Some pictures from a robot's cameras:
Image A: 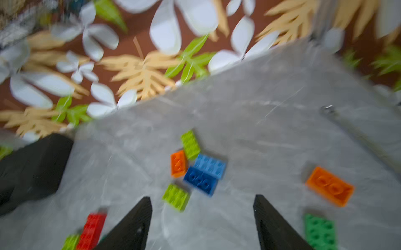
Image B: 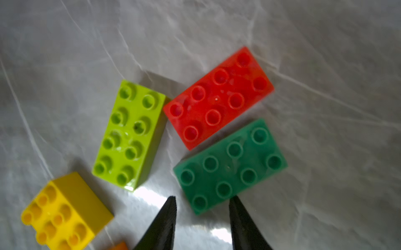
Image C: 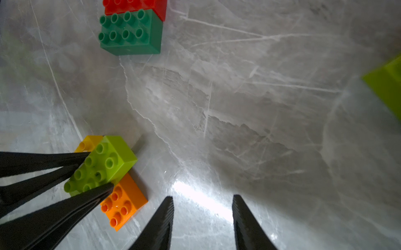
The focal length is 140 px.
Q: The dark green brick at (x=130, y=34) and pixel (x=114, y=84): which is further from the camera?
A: pixel (x=114, y=84)
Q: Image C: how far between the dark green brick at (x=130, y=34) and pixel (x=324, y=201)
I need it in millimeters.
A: 215
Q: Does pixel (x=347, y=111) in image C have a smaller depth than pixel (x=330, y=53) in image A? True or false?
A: true
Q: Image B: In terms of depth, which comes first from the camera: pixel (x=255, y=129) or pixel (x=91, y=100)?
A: pixel (x=255, y=129)
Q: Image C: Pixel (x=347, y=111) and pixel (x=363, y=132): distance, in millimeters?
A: 17
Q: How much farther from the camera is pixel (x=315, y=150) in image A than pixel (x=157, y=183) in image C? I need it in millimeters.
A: 113
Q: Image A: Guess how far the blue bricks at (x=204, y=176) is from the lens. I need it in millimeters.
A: 285
